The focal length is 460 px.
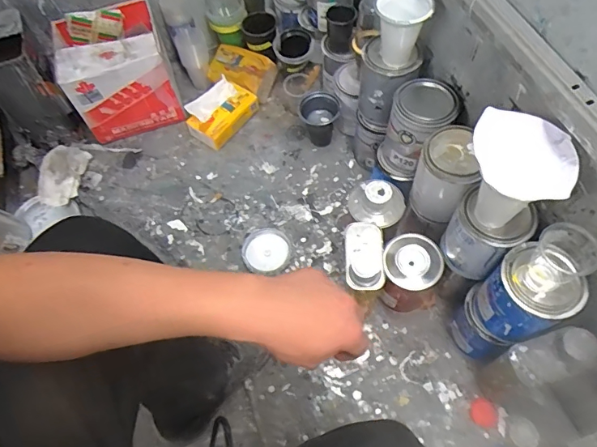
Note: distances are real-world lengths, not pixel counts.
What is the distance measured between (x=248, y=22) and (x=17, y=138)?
0.628 metres

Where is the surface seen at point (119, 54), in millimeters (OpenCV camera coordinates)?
(-395, -373, 1005)

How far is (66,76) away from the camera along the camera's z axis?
3.222 feet

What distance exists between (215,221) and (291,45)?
1.542 ft

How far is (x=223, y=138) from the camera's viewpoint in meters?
1.102

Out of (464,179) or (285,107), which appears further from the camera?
(285,107)

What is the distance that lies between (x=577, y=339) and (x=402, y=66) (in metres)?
0.516

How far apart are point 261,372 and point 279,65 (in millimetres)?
781

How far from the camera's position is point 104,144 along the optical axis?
1.152 meters

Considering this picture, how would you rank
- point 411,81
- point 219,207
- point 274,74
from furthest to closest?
point 274,74 → point 219,207 → point 411,81

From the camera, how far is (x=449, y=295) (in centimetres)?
86.3

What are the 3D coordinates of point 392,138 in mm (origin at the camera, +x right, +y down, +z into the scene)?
(170, -155, 830)

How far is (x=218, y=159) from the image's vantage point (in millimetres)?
1098

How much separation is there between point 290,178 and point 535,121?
0.576m

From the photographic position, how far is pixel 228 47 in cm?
113.2

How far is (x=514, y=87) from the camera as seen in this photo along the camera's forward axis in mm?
652

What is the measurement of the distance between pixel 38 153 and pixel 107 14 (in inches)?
14.76

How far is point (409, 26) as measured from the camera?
2.368ft

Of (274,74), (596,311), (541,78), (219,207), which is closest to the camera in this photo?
(541,78)

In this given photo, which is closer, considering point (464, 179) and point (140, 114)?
point (464, 179)

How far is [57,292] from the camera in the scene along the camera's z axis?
334 millimetres

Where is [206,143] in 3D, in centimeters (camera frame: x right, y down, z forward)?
(-22.2, -19.3, 110.3)

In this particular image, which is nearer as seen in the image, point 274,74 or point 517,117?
point 517,117
